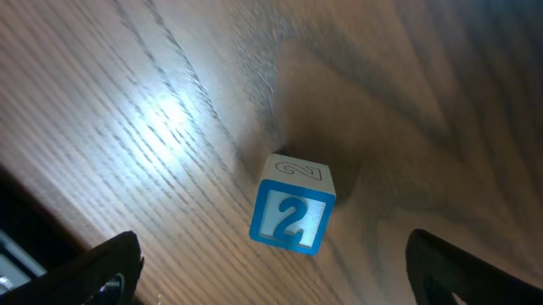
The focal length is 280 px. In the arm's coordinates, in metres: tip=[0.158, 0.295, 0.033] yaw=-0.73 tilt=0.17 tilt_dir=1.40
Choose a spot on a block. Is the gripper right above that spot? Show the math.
Block: pixel (297, 193)
Where the gripper would land: (272, 227)
Gap right in the image: about 0.010 m
Gap up in the image: about 0.016 m
Image right, in the arm's axes = (cos(yaw), sin(yaw)) = (cos(-0.73), sin(-0.73)) = (0.745, -0.667)
Image up, in the arm's axes = (-sin(yaw), cos(yaw)) = (0.667, 0.745)
Move = gap right * image right + gap up * image up = 0.010 * (0.745, -0.667) + 0.016 * (0.667, 0.745) = (0.018, 0.005) m
Target = tip + move = (0.158, 0.295) + (0.018, 0.005) = (0.176, 0.300) m
Length of the move = sqrt(0.018^2 + 0.005^2) = 0.019 m
Lined up (within 0.02 m)? 0.019 < 0.02, so yes
